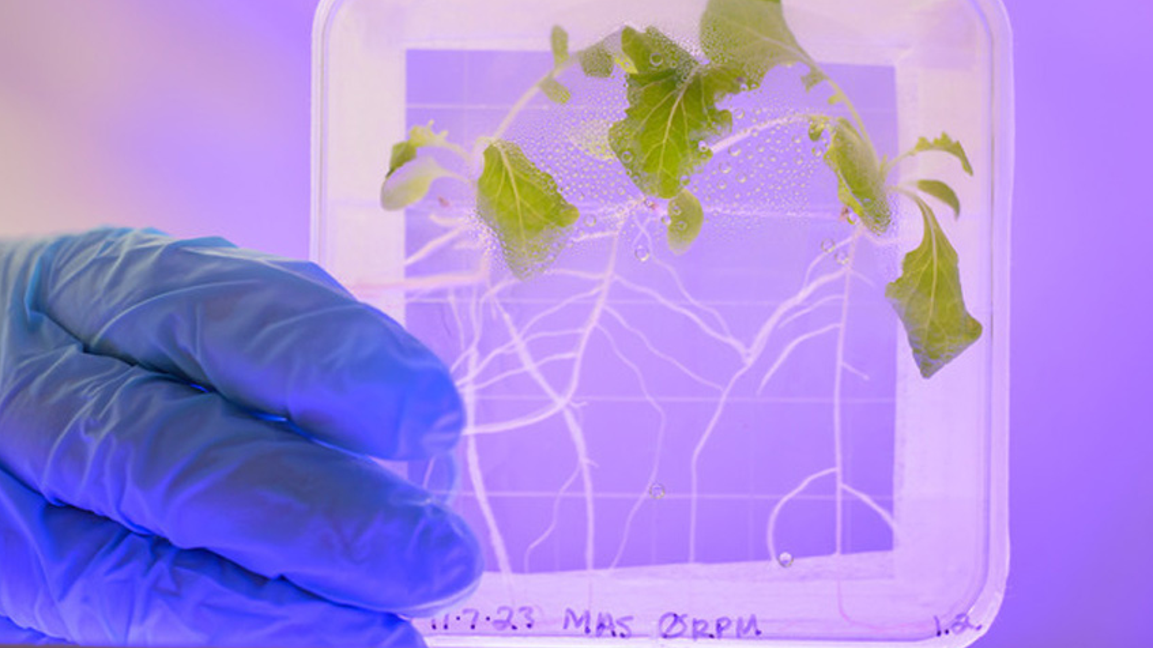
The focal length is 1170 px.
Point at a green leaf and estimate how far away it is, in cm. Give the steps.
Pixel: (933, 300)
Endpoints: (920, 202), (939, 369)
Span in pixels = sqrt((939 - 920)^2 + (369 - 202)^2) = 168 px
Physical span: about 2.4 cm
Distance from the camera = focal length * physical span / span in pixels = 1170 * 2.4 / 168 = 16.7 cm
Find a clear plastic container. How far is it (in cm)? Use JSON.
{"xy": [689, 289], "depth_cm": 16.6}
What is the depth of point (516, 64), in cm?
17.0
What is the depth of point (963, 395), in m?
0.168
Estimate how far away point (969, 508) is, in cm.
16.9
